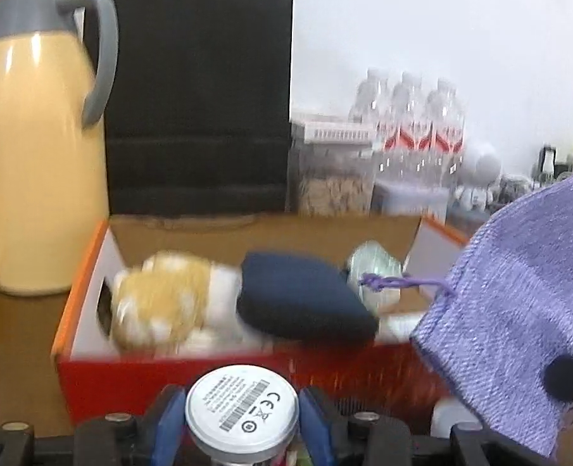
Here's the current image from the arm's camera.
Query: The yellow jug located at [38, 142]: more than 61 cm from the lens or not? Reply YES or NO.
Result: NO
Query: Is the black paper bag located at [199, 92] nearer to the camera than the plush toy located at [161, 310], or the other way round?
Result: The plush toy
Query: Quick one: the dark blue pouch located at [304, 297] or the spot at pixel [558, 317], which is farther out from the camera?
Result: The dark blue pouch located at [304, 297]
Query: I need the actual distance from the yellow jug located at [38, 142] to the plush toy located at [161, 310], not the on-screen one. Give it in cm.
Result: 21.1 cm
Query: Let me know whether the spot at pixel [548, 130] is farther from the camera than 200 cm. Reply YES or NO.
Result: NO
